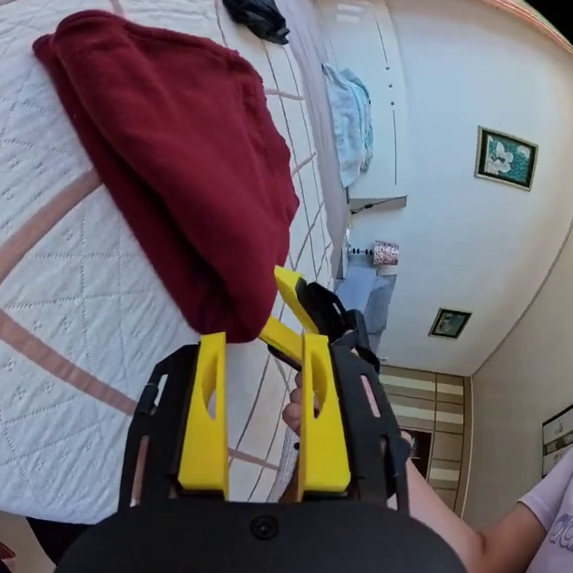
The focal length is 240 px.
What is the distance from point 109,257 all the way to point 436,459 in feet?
13.530

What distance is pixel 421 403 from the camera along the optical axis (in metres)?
3.222

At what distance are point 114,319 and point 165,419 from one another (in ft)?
0.299

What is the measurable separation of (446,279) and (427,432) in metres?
2.310

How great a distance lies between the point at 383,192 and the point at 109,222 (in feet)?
6.911

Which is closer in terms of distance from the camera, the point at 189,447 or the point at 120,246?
the point at 189,447

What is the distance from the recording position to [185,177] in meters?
0.133

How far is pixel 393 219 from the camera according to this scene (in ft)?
6.726

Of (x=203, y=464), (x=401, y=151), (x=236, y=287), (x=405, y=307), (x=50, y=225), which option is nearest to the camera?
(x=203, y=464)

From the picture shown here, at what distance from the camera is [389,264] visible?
2162 mm

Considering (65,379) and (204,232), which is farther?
(204,232)

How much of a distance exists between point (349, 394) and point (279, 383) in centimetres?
39.9

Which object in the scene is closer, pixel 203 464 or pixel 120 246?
pixel 203 464

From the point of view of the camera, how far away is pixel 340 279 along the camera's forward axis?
7.193ft

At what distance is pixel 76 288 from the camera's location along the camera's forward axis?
0.100m

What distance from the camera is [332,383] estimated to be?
8.8 cm

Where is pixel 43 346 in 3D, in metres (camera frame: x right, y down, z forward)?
(-0.120, 0.022, 0.079)

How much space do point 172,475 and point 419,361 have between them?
4153 millimetres

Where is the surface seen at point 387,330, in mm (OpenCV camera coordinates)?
(1369, 541, 3140)

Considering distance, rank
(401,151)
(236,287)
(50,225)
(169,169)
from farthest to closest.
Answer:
1. (401,151)
2. (236,287)
3. (169,169)
4. (50,225)

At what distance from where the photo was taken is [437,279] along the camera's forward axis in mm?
2338

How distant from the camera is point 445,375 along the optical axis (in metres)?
3.427

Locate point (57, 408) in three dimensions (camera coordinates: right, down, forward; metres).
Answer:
(-0.123, 0.059, 0.081)
